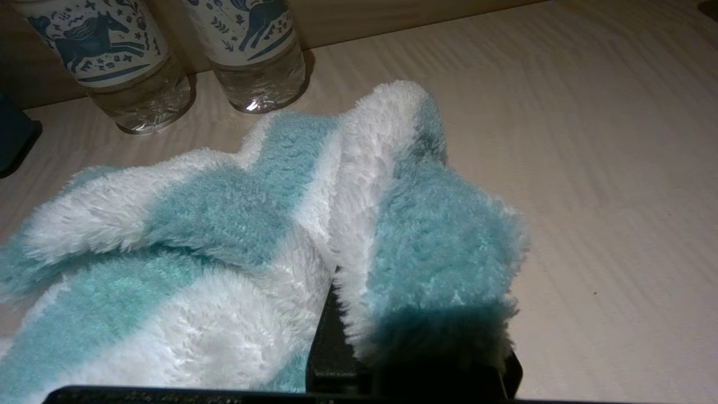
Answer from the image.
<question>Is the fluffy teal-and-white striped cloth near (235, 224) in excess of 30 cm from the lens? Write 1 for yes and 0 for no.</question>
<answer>0</answer>
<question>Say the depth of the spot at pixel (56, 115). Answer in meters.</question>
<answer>0.293 m</answer>
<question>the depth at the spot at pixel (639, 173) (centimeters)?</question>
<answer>19.6 cm</answer>
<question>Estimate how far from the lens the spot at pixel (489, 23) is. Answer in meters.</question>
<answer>0.294 m</answer>
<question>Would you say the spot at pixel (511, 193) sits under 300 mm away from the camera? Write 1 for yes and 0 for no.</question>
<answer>1</answer>
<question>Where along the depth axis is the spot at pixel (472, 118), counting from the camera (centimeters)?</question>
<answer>23.5 cm</answer>
